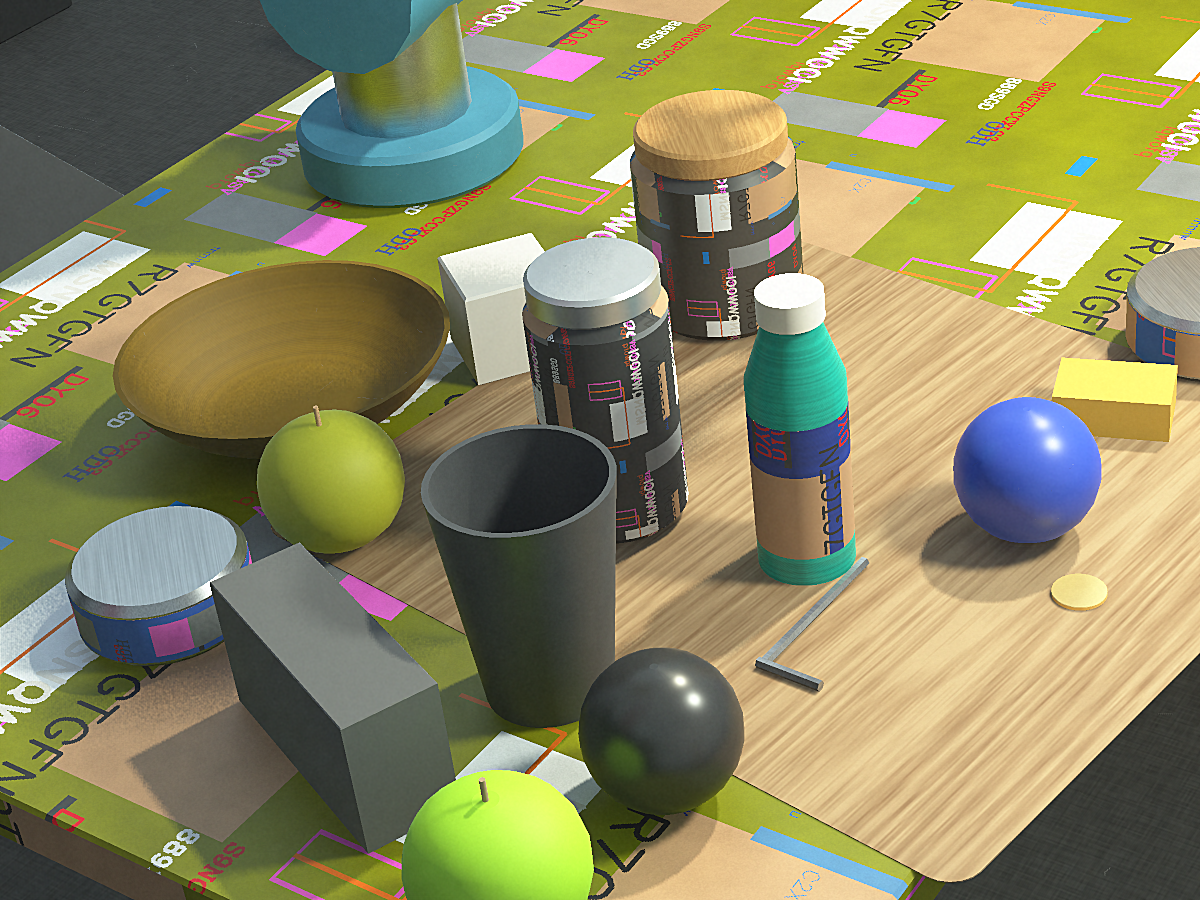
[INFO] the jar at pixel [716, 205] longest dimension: 135 millimetres
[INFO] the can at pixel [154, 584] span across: 83 millimetres
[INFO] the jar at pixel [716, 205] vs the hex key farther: The jar
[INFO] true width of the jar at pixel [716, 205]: 86 millimetres
